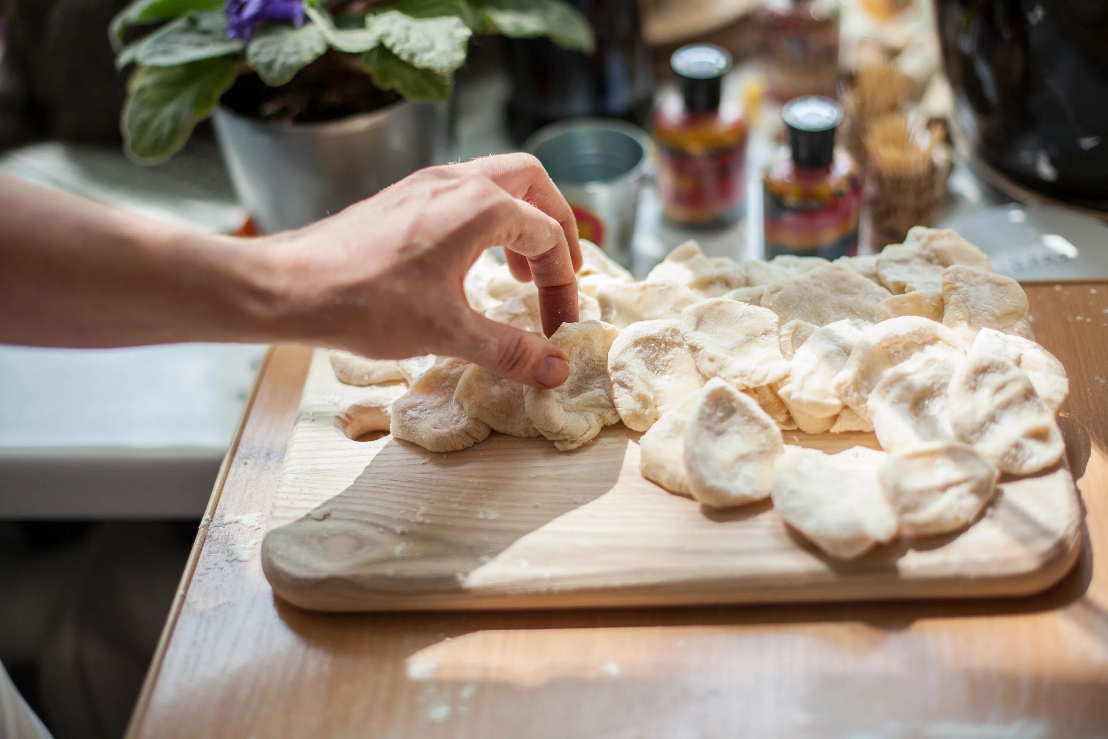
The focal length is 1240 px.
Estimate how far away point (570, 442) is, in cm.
56.4
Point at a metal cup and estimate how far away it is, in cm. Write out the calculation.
Position in the image: (597, 176)
Endpoints: (574, 120), (629, 266)
Size in pixels = √((629 − 574)² + (266 − 120)²) = 156 px
True size ≈ 9.5 cm
Depth = focal length × true size ÷ size in pixels = 1240 × 9.5 ÷ 156 = 75.5 cm
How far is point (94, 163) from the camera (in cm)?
88.1
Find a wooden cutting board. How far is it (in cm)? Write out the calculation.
Position in the image: (599, 528)
Endpoints: (273, 512), (1076, 556)
Size in pixels = √((1076 − 273)² + (556 − 512)²) = 804 px
True size ≈ 34.3 cm
Depth = focal length × true size ÷ size in pixels = 1240 × 34.3 ÷ 804 = 52.9 cm
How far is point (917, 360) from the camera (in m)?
0.548
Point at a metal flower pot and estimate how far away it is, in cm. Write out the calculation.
Position in the image: (327, 159)
Endpoints: (232, 179), (449, 136)
Size in pixels = √((449 − 232)² + (179 − 136)²) = 221 px
True size ≈ 12.6 cm
Depth = focal length × true size ÷ size in pixels = 1240 × 12.6 ÷ 221 = 70.7 cm
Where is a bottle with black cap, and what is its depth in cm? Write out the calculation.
Position in the image: (700, 141)
Endpoints: (698, 43), (703, 225)
Size in pixels = √((703 − 698)² + (225 − 43)²) = 182 px
True size ≈ 11.3 cm
Depth = focal length × true size ÷ size in pixels = 1240 × 11.3 ÷ 182 = 77.0 cm
